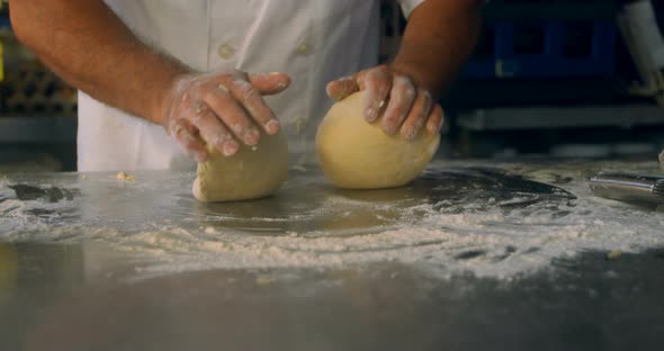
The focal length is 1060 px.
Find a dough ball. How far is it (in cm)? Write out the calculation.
Location: (368, 150)
Edges: (316, 134), (425, 165)
Span in pixels = sqrt((425 - 316)^2 + (165 - 134)^2) = 113 px
Actual span: about 15.0 cm
Distance = focal length * actual span / span in pixels = 1060 * 15.0 / 113 = 140.7 cm
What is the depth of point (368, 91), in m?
1.36
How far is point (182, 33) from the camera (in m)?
1.56
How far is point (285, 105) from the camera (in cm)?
162.1
